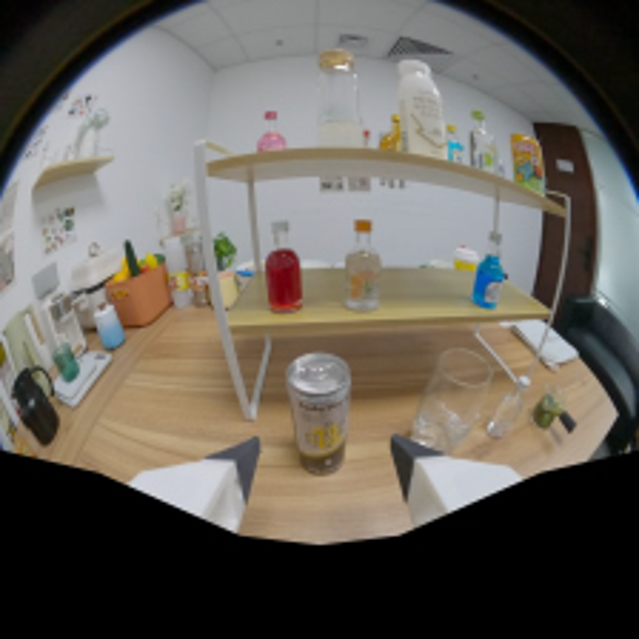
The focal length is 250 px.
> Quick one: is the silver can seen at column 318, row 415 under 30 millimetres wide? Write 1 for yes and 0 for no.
0
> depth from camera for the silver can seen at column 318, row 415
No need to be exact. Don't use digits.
one hundred ninety-seven millimetres
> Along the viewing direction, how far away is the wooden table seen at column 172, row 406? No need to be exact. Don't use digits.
three hundred forty-five millimetres
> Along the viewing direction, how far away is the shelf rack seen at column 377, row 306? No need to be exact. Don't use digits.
two hundred seventy-nine millimetres
